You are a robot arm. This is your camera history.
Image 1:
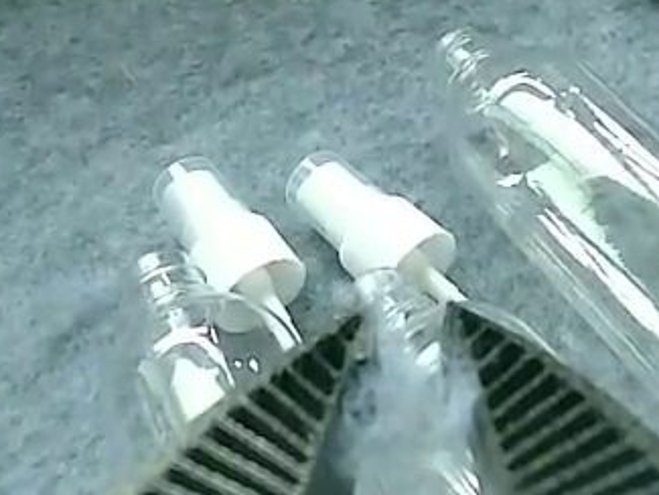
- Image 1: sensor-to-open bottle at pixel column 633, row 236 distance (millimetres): 221
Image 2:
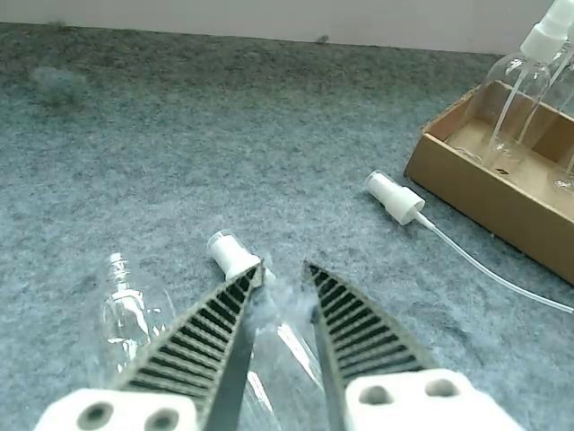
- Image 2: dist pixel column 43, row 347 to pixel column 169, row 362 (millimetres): 131
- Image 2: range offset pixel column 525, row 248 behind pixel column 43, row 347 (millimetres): 100
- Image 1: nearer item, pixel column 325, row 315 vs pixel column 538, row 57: pixel column 325, row 315
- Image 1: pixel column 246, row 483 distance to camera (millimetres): 101
